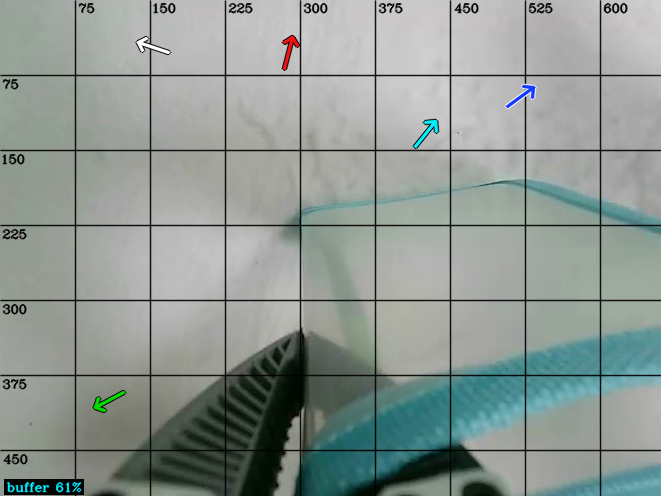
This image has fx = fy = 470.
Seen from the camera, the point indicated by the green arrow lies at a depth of 0.272 m.
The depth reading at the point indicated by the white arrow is 0.260 m.
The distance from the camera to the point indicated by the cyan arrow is 0.259 m.
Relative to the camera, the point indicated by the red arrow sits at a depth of 0.258 m.
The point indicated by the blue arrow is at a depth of 0.257 m.
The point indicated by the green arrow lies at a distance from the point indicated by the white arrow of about 0.209 m.
